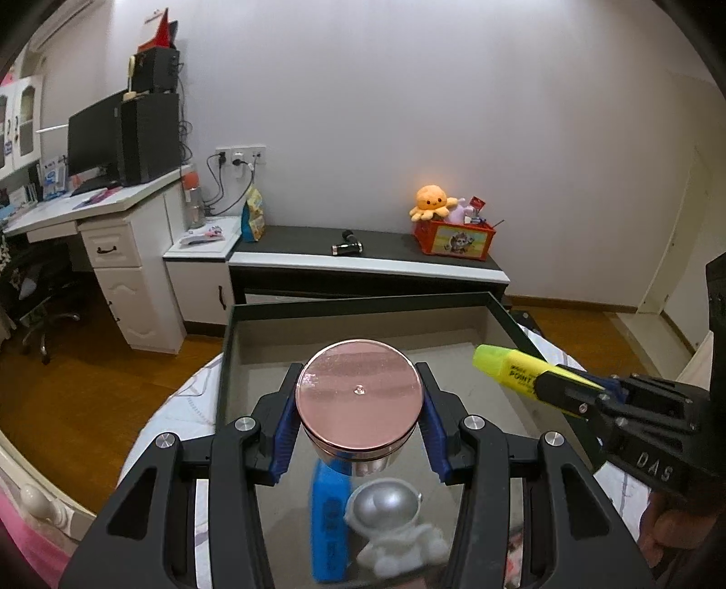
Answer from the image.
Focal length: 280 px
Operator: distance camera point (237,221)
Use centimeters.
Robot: approximately 116.1 cm
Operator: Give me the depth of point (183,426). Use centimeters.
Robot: approximately 18.8 cm
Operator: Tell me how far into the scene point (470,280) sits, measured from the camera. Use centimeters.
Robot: approximately 106.8 cm
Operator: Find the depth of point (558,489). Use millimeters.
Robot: approximately 42 mm
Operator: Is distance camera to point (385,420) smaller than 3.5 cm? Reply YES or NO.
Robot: NO
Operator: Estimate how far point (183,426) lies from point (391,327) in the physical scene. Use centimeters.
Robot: approximately 22.5 cm
